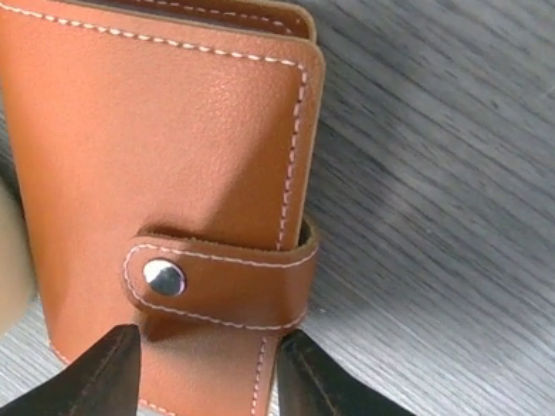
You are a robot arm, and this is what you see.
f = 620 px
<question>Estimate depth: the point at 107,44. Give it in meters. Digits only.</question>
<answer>0.113</answer>
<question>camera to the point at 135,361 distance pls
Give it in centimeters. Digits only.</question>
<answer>13.3</answer>
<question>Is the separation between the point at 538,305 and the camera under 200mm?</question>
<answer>Yes.</answer>
